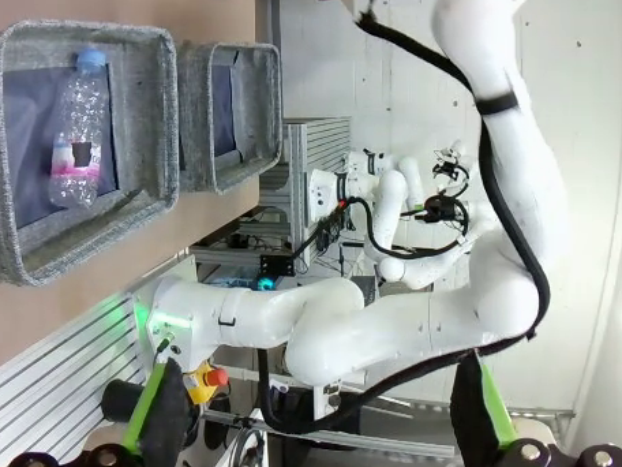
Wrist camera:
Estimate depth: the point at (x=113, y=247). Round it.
The point at (x=113, y=247) sits about 60 cm away.
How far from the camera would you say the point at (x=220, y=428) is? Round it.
The point at (x=220, y=428) sits about 117 cm away.
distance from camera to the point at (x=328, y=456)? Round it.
Looks like 334 cm.
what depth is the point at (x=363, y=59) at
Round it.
Estimated at 350 cm.
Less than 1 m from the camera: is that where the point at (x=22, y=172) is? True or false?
true
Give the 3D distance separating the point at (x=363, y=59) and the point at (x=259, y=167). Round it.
approx 290 cm
